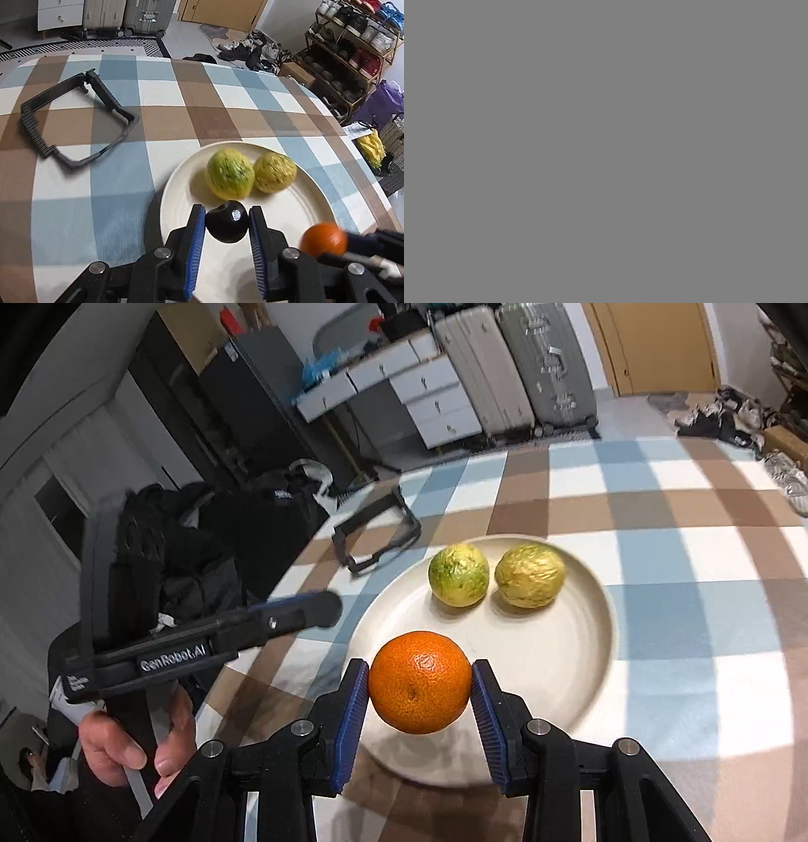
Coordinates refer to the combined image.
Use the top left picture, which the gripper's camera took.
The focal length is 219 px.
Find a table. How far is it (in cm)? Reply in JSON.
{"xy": [56, 202], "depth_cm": 18.7}
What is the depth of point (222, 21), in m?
2.576
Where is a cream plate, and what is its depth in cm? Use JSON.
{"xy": [307, 213], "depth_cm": 30.7}
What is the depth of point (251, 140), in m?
0.378
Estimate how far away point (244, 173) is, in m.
0.244
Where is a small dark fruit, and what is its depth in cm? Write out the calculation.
Pixel: (226, 226)
Endpoints: (219, 205), (238, 242)
Size in pixels = √((238 − 219)² + (242 − 205)²) = 42 px
Physical size ≈ 2.5 cm
Distance from the camera = focal length × physical size ÷ size in pixels = 219 × 2.5 ÷ 42 = 13.0 cm
